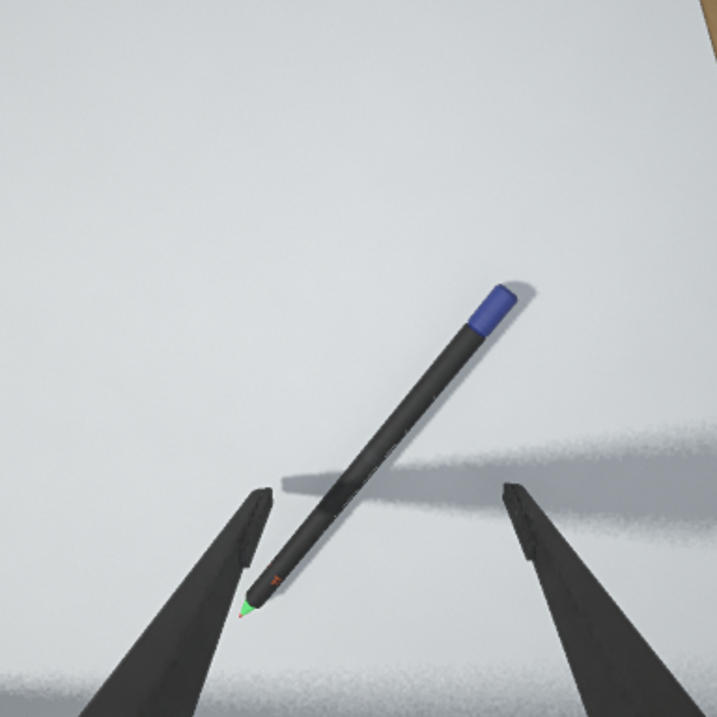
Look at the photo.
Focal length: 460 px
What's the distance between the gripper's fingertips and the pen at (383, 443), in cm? 1.9 cm.
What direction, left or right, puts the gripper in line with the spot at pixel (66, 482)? The spot at pixel (66, 482)? left.
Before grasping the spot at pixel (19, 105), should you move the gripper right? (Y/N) N.
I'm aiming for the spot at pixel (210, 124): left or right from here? Pretty sure it's left.
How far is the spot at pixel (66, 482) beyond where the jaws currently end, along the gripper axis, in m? 0.008 m in the pointing direction.
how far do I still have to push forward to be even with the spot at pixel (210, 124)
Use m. It's 0.006 m.
